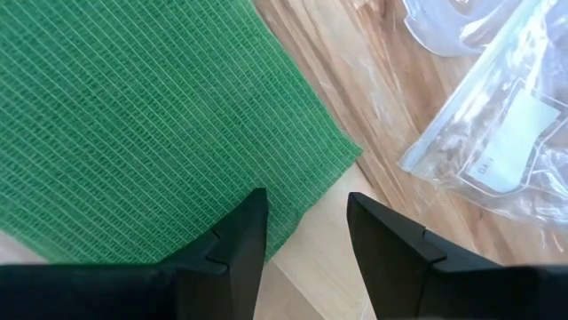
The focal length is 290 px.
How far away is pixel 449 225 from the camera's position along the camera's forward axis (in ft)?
0.488

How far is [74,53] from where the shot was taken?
0.082m

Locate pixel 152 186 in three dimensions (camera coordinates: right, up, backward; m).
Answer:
(-0.041, -0.008, -0.091)

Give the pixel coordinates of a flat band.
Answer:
[134,116]

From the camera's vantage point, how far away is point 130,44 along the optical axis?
8.6 cm

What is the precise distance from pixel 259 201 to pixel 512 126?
118mm

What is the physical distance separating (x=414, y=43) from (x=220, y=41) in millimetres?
85

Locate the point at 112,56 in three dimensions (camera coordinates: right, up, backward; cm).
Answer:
(-5.0, 3.1, -8.5)

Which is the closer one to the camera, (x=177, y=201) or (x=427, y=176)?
(x=177, y=201)

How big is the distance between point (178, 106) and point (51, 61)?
35 millimetres

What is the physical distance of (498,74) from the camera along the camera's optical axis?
124 mm

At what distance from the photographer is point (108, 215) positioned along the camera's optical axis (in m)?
0.087

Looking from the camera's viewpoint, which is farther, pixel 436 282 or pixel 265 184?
pixel 265 184

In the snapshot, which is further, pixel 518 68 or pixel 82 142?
pixel 518 68

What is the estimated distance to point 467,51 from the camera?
0.451 ft

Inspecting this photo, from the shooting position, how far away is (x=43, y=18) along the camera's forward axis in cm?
7.8

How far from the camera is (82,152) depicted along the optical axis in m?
0.083

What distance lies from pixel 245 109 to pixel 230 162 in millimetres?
19
